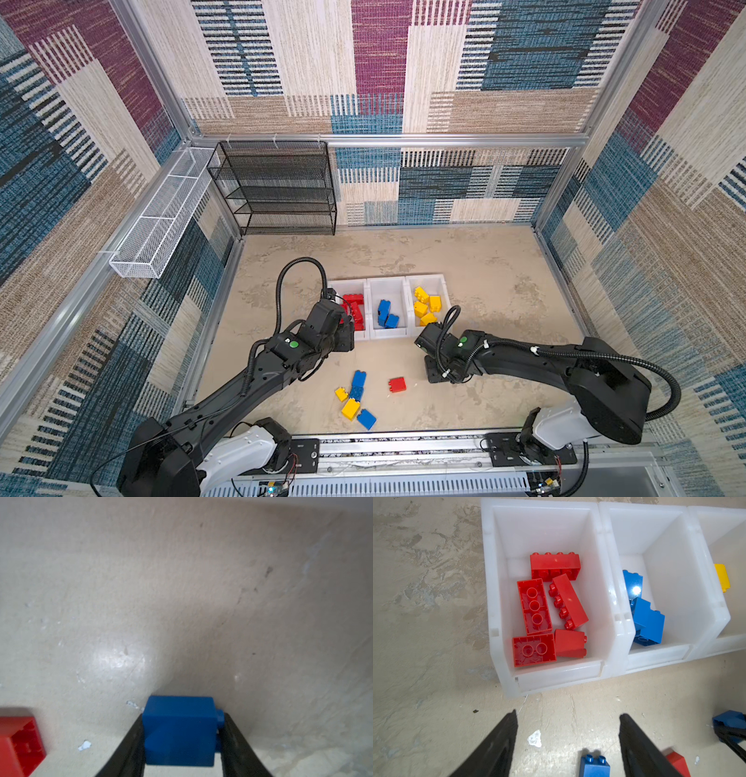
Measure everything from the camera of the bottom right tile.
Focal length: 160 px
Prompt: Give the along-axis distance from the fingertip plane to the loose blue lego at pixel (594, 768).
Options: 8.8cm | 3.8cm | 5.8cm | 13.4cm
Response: 3.8cm

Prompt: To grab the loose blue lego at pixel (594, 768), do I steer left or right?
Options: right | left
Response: right

